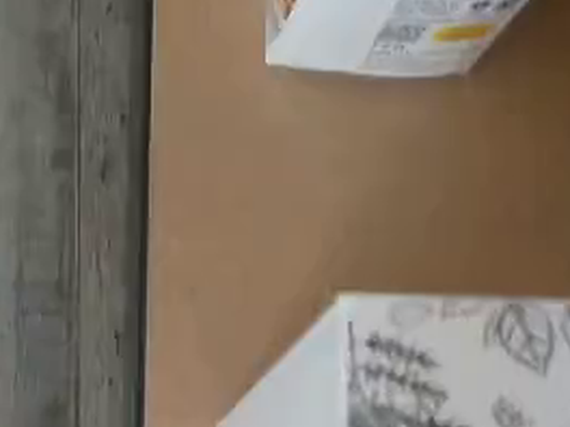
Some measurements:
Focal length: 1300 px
Question: Could you estimate how far the tan board near (422, 180) is from the camera?
Answer: 37 cm

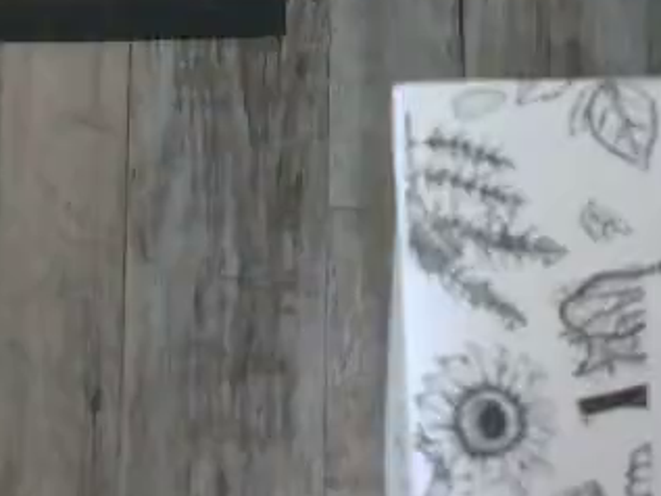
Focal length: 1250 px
Question: Could you estimate how far the point at (607, 44) is from the camera?
Answer: 45 cm

